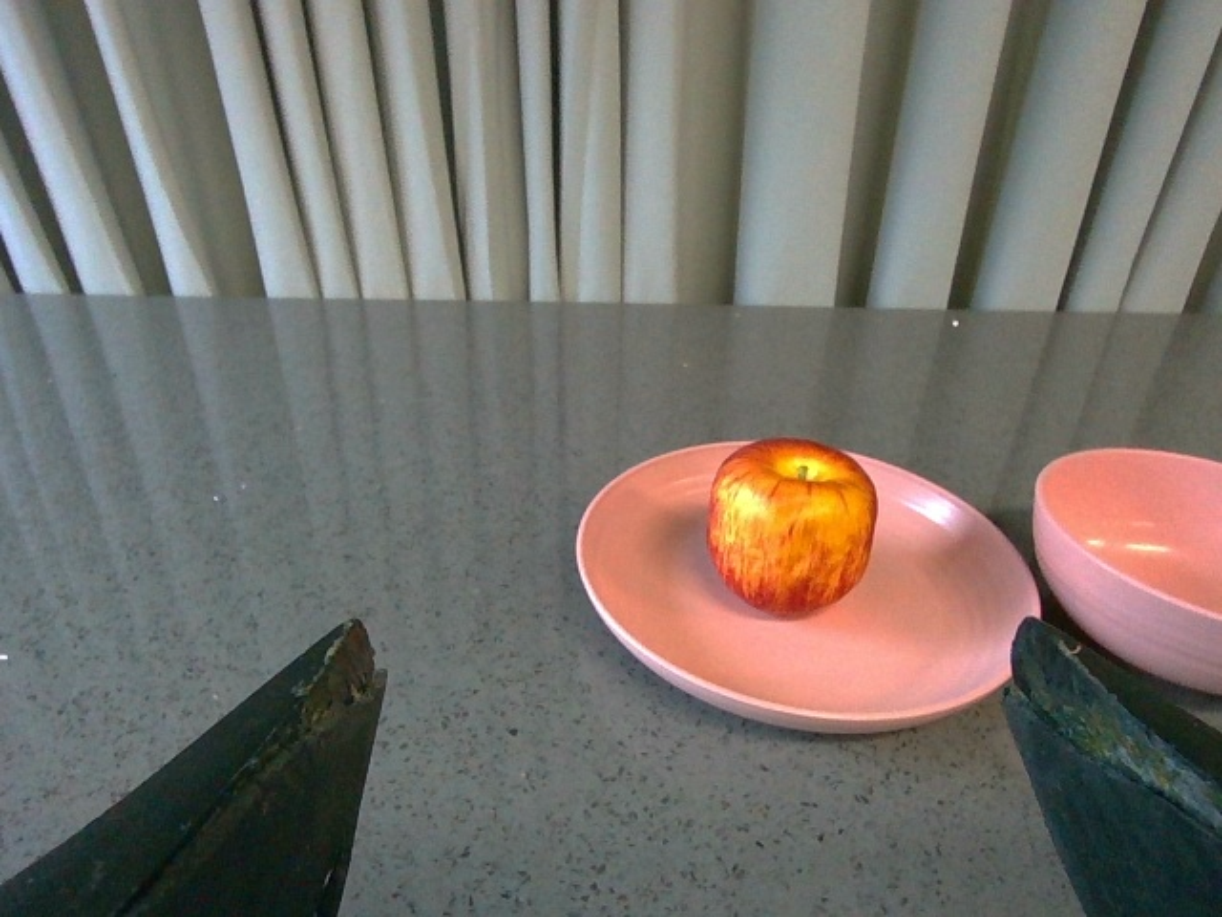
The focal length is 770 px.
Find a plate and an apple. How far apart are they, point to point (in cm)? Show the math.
Plate: pixel (900, 658), depth ~ 30.9 cm
Apple: pixel (793, 526), depth ~ 29.4 cm
Difference across the image ~ 7.2 cm
Depth difference = 30.9 - 29.4 = 1.5 cm
Total distance = sqrt(difference across the image**2 + depth difference**2) = sqrt(7.2**2 + 1.5**2) = 7.4 cm
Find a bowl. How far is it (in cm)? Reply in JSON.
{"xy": [1140, 560], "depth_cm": 36.0}
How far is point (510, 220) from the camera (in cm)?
68.4
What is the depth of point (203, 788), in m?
0.068
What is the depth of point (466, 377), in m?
0.566
